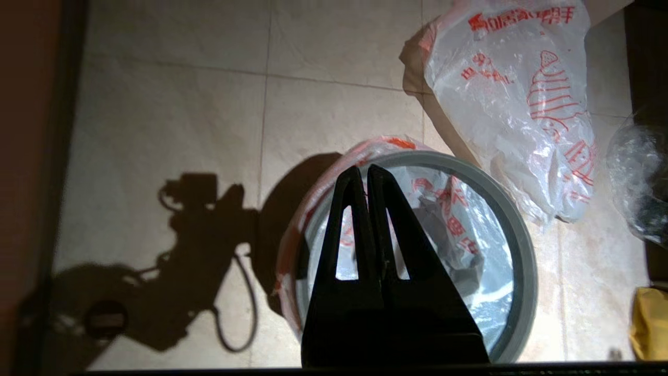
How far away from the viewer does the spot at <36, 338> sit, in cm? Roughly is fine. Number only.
50
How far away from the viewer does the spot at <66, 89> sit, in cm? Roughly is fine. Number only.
53
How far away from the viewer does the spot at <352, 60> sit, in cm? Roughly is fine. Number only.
65
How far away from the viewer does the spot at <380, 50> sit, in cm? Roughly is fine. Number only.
67
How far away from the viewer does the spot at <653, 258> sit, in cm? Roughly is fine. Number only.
73
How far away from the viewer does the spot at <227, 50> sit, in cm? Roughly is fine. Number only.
61
